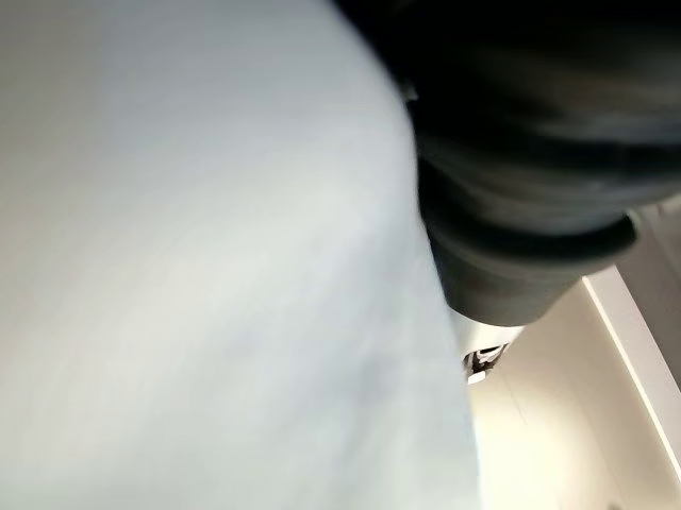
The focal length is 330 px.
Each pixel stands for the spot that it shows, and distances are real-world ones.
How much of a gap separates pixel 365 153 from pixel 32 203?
82 mm

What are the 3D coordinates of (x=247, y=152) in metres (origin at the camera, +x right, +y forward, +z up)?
(-0.027, 0.089, 0.033)

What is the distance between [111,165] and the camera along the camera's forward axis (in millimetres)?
80

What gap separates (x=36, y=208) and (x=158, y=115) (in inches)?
1.40

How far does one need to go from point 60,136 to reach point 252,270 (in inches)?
2.18

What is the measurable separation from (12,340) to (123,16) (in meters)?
0.084

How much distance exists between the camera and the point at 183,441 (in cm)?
9.0

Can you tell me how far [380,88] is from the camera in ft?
0.302

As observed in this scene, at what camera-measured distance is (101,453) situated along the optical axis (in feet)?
0.266

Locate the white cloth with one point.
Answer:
(193, 276)

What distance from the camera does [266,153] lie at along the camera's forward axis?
0.081 meters

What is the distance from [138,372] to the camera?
83 mm

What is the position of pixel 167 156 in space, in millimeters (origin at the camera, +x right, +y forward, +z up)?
(-45, 84, 29)

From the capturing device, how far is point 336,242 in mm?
94

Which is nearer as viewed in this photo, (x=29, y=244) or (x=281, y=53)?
(x=29, y=244)

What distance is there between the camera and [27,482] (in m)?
0.074
